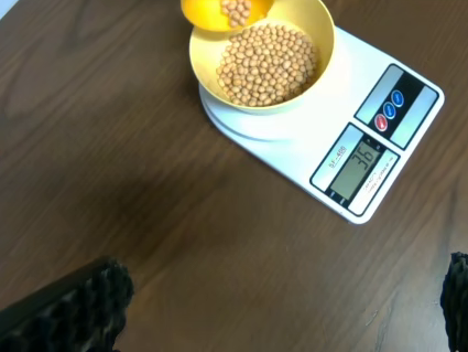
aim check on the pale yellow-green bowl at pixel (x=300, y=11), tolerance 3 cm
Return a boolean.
False
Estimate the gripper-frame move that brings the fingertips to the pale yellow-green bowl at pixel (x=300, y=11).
1.0 cm right / 4.6 cm up / 26.9 cm forward
